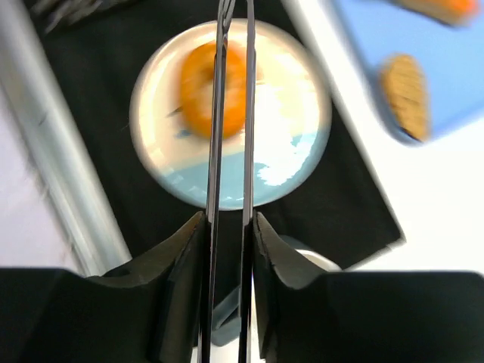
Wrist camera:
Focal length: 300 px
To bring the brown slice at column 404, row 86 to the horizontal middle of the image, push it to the left.
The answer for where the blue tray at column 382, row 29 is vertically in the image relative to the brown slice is up.
